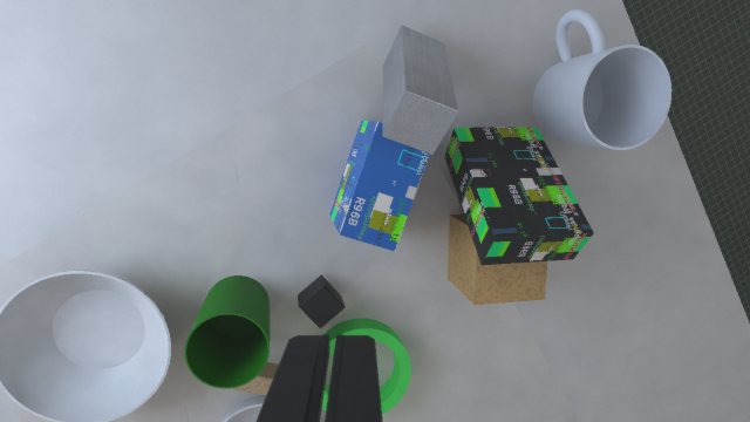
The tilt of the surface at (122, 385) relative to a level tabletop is 48°.
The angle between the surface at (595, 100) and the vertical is 90°.
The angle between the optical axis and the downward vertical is 16°.
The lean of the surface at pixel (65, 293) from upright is 48°.
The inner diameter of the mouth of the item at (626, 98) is 8 centimeters.
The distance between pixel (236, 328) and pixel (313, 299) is 8 centimeters.
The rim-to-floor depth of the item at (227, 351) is 8 centimeters.
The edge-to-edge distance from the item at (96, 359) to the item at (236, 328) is 2 centimeters.
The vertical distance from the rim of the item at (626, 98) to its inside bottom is 8 centimeters.
